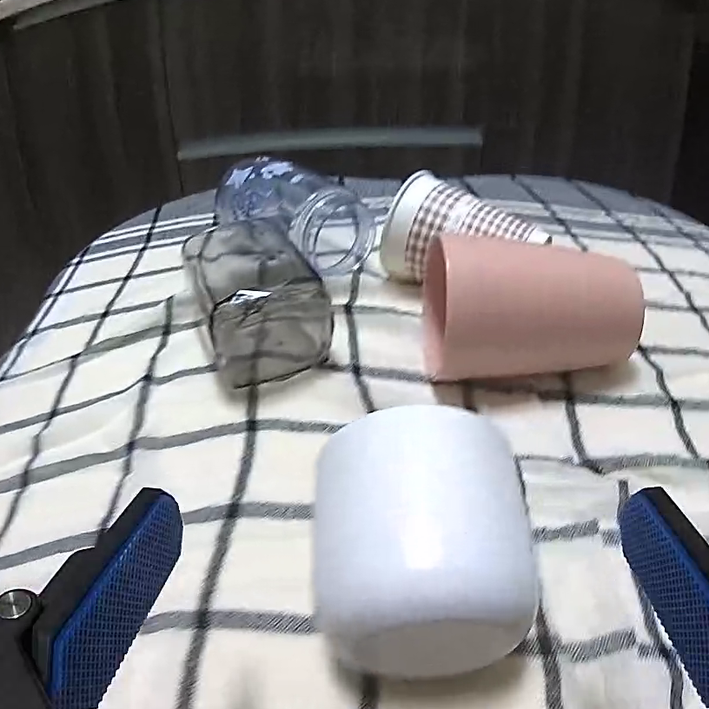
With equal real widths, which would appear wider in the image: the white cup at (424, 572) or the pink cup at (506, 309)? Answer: the white cup
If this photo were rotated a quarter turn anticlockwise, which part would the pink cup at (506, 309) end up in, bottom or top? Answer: top
